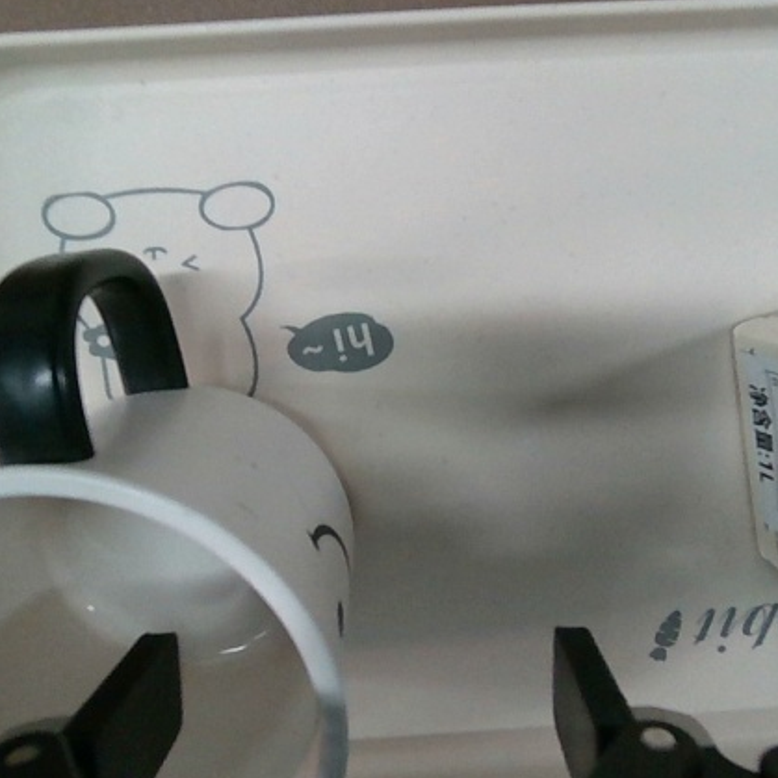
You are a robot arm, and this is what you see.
<question>Getting the tray at (x=472, y=238) to the handle at (x=30, y=316) means moving it which way on screen, right or left?</question>
<answer>left</answer>
<question>So to get the tray at (x=472, y=238) to the handle at (x=30, y=316), are we moving it closer to the camera or farther from the camera?</question>
<answer>closer</answer>
